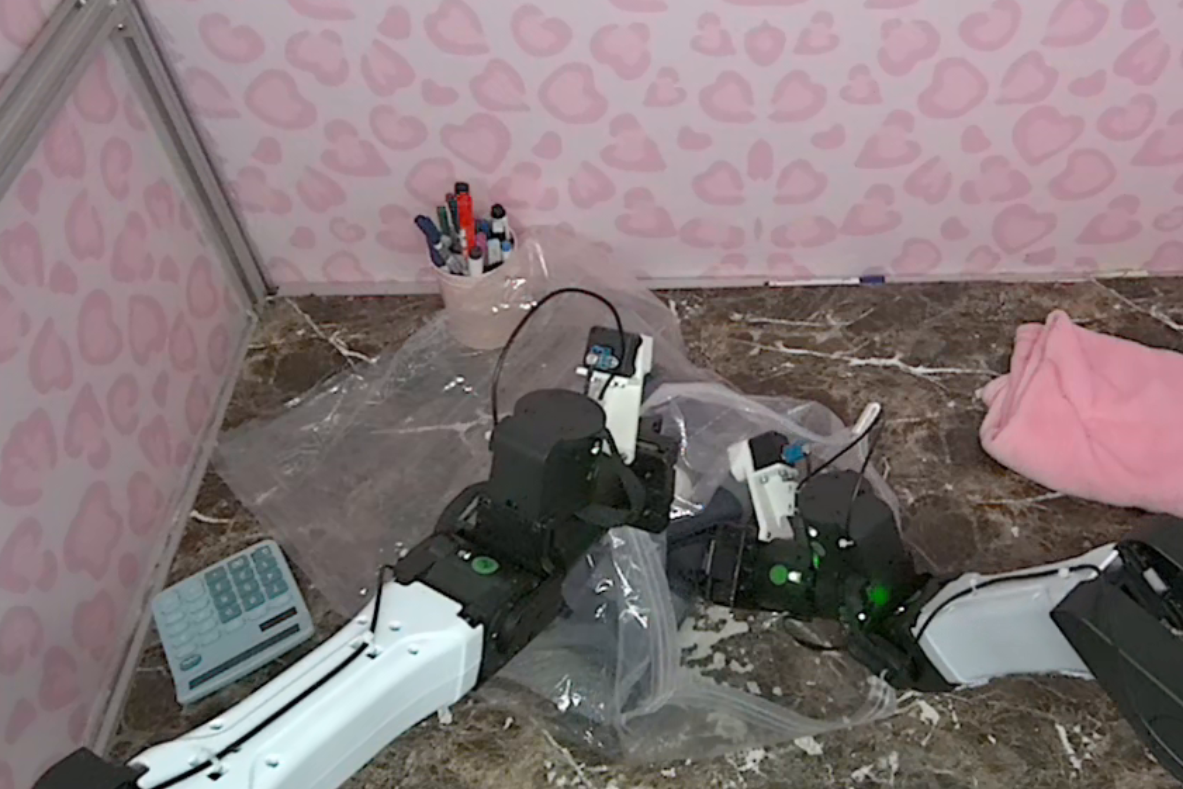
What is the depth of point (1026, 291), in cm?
123.4
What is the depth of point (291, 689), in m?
0.507
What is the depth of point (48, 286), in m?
0.905
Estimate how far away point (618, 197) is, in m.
1.185
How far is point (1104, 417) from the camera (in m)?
1.062
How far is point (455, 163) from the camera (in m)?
1.149
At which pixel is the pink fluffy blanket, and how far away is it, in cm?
(1099, 417), 106.2 cm
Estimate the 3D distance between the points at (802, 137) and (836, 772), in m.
0.636
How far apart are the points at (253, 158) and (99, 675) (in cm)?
54.3
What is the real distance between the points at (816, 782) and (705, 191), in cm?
63.2
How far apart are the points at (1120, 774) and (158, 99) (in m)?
1.081
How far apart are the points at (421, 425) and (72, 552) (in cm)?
33.1
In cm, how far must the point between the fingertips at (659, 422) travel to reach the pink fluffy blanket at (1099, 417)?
48.8
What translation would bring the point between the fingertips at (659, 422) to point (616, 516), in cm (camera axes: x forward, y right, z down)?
-15.7, -2.0, 5.4
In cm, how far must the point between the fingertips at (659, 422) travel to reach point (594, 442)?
20.4
